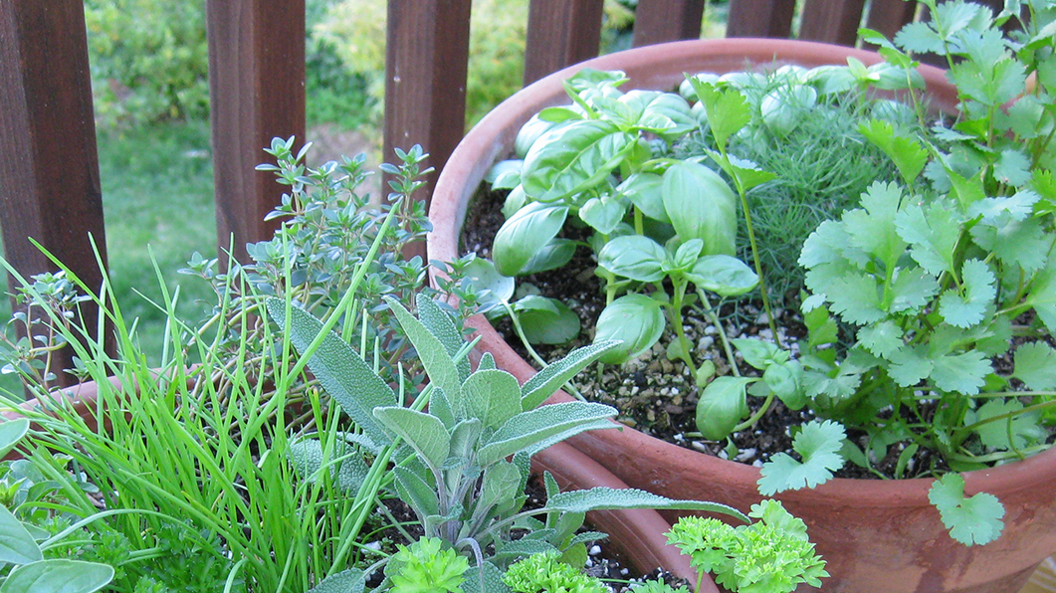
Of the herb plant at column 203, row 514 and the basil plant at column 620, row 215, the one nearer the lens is the herb plant.
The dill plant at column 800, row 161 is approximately 14.0 centimetres in width.
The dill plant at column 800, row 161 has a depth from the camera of 88.6 centimetres.
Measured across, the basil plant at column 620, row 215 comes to 16.3 centimetres.
